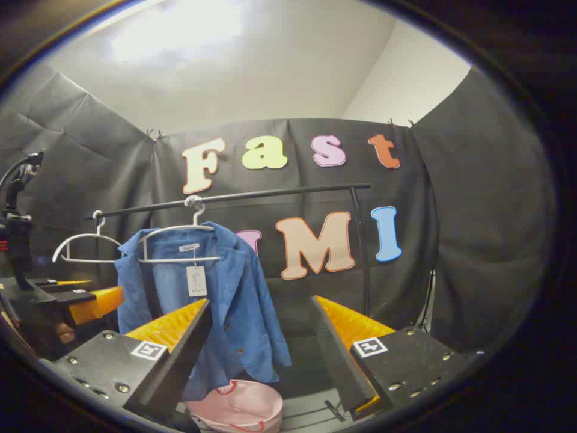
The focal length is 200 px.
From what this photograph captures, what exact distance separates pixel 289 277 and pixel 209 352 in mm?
512

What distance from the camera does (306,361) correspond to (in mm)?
710

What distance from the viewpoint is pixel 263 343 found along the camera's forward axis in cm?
44.4

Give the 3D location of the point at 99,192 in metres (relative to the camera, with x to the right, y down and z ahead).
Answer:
(-0.866, -0.139, 0.563)

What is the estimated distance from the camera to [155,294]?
355 mm

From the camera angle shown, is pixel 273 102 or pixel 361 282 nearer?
pixel 361 282

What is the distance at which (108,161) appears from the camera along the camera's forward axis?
0.59 meters

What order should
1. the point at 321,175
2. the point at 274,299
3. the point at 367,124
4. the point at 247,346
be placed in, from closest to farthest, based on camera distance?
the point at 247,346
the point at 274,299
the point at 321,175
the point at 367,124

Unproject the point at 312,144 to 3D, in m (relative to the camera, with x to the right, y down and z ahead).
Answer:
(0.156, -0.481, 1.070)

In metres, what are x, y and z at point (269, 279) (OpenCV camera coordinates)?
(-0.080, 0.329, 0.834)

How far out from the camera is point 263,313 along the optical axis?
527 millimetres

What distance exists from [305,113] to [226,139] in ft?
2.94

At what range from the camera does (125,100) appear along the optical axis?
1.11 m

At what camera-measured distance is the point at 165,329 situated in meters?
0.08

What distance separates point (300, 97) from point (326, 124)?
666 millimetres

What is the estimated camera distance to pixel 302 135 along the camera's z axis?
1.10 metres

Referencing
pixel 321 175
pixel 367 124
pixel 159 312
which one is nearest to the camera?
pixel 159 312

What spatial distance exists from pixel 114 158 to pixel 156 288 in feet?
2.63

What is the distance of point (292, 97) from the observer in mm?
1488

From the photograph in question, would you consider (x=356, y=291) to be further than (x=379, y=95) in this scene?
No

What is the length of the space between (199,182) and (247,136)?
44.2 centimetres

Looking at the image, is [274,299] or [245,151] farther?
[245,151]

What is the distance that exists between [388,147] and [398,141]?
15.9 centimetres
